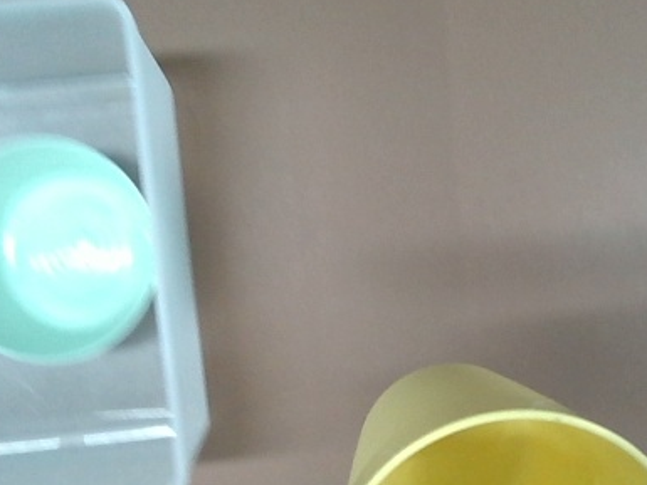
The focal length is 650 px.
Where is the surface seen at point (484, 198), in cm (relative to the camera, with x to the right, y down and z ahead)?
(10.0, -2.7, 40.0)

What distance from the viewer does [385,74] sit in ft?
1.332

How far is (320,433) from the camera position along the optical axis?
40.0cm

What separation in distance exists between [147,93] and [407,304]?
7.44 inches

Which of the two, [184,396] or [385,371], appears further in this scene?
[385,371]

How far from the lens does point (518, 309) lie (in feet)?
1.302

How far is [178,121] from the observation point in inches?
16.16

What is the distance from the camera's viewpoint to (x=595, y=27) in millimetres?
401

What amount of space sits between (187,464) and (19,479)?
0.122 meters

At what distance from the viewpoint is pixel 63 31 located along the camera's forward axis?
1.133 feet

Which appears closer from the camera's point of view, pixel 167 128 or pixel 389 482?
pixel 389 482

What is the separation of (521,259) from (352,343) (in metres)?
0.118

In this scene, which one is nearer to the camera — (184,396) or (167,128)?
(184,396)

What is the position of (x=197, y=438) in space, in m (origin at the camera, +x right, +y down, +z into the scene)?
(-0.071, 0.112, 0.370)

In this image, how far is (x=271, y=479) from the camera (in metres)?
0.401

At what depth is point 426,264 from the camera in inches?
15.77

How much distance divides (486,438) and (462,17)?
11.29 inches

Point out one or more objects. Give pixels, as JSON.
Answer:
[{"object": "box wall", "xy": [168, 235]}]
